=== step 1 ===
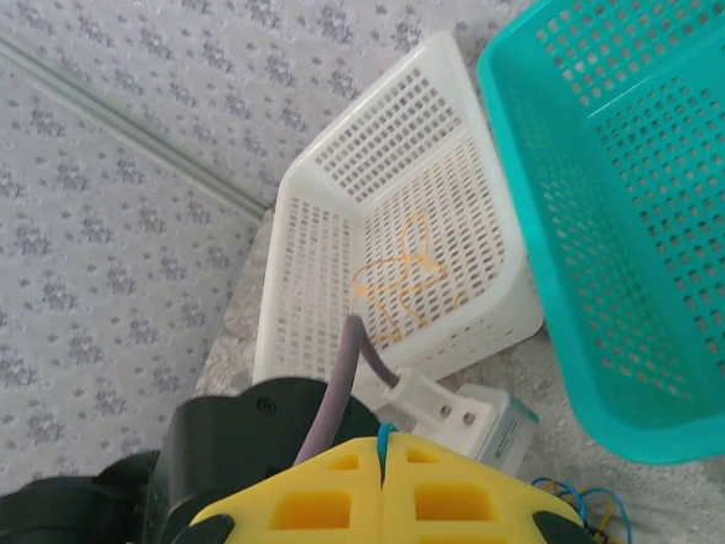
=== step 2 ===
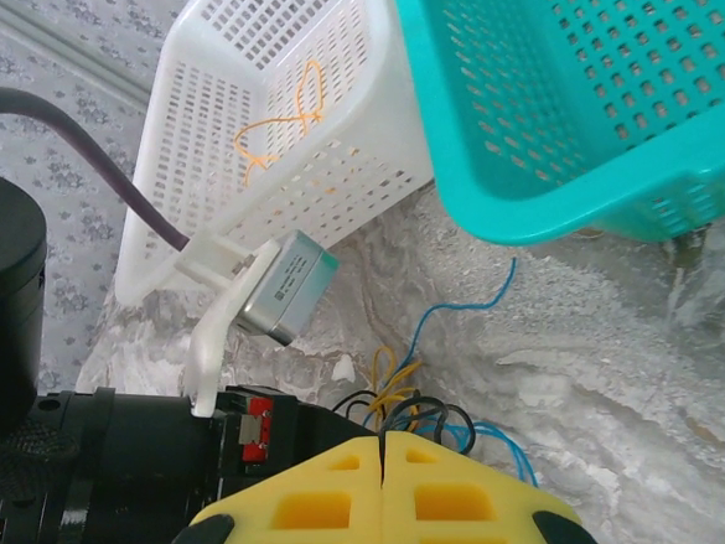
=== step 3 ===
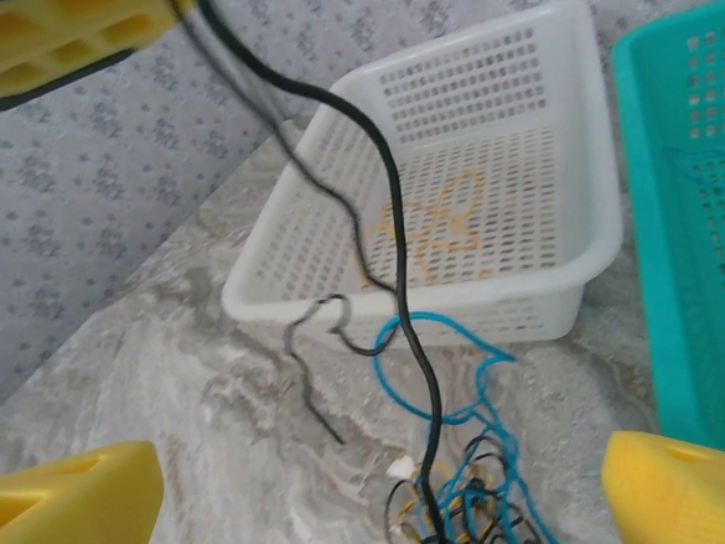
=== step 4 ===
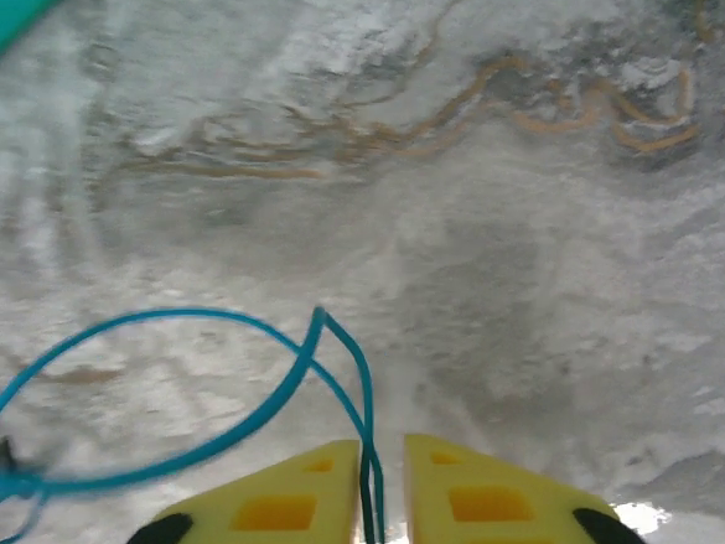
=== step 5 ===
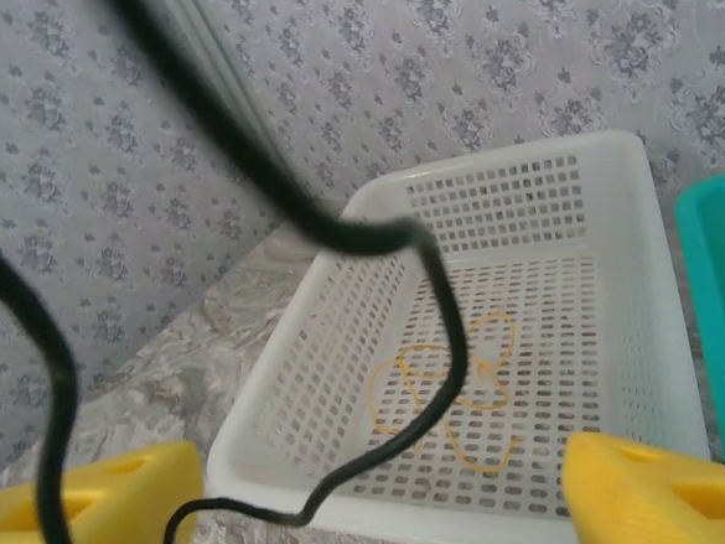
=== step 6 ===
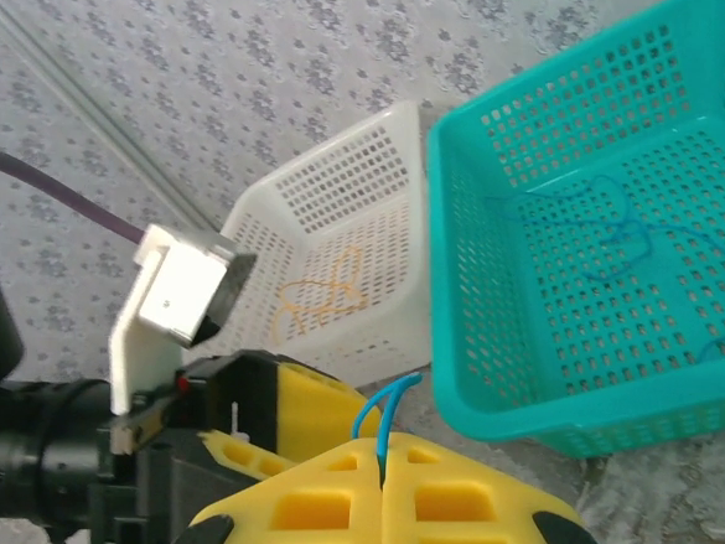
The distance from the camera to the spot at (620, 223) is 385 mm.
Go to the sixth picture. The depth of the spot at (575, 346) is 332 mm.
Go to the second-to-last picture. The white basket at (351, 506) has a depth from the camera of 234 mm.
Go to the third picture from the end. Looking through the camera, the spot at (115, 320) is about 132 mm away.
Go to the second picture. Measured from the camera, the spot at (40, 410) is 147 mm away.
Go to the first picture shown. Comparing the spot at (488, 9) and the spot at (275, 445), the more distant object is the spot at (488, 9).
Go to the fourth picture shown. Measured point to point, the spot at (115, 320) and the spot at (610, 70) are 137 mm apart.
